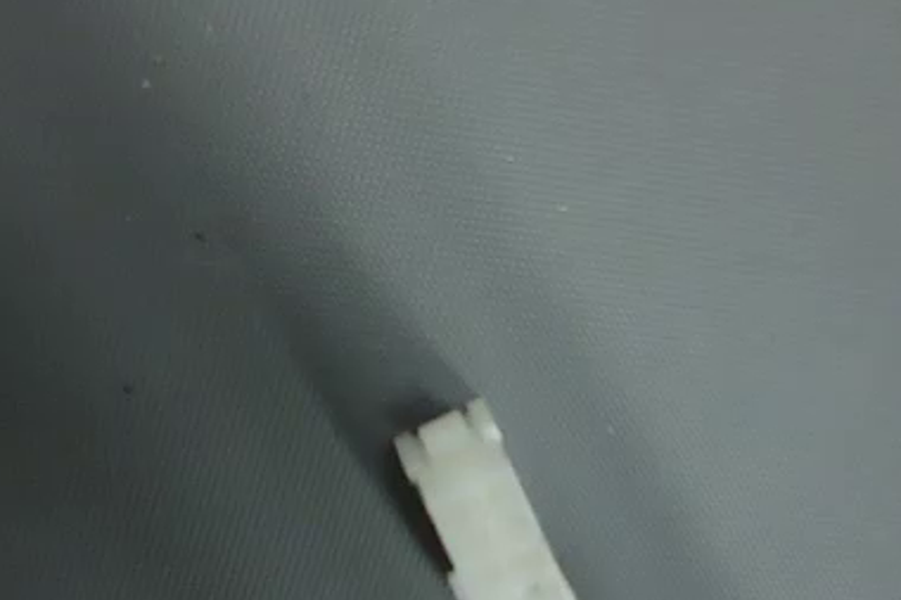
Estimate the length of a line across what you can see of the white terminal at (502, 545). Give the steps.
Physical span ≈ 1.1 cm
Edge pixels: (452, 568), (539, 529)
Span in pixels = √((539 − 452)² + (568 − 529)²) = 95 px
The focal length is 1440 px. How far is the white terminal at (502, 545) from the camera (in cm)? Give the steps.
Depth = focal length × physical span ÷ span in pixels = 1440 × 1.1 ÷ 95 = 16.7 cm
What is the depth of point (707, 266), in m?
0.166
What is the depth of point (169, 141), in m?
0.154
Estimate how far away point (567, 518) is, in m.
0.170
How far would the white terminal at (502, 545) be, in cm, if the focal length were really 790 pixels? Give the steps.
Depth = focal length × physical span ÷ span in pixels = 790 × 1.1 ÷ 95 = 9.1 cm
